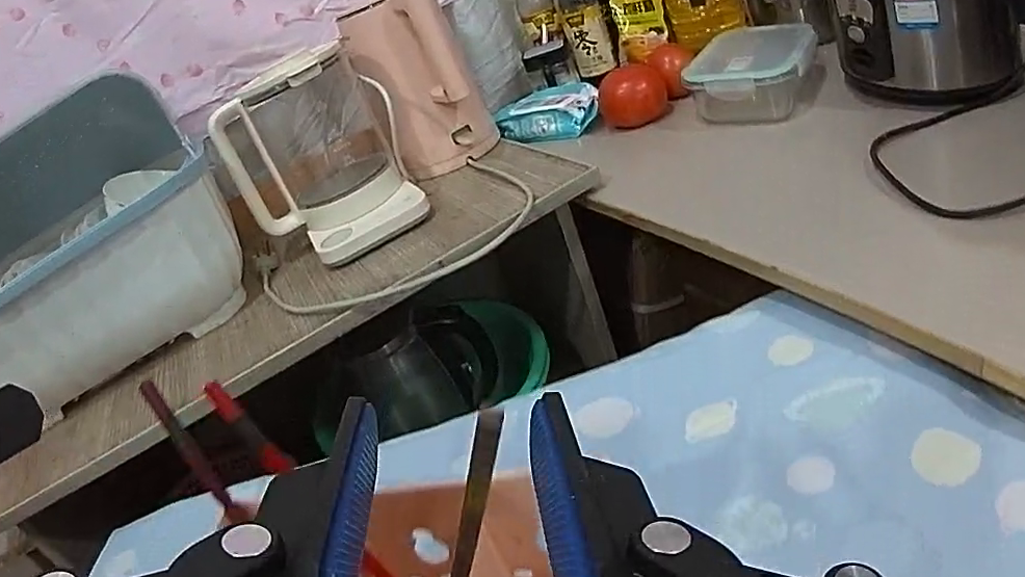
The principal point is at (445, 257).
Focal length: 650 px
If the camera's axes are x right, y down, z forward, what are the coordinates of the kettle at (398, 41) relative to the camera, in millimetres?

(-66, -265, 749)

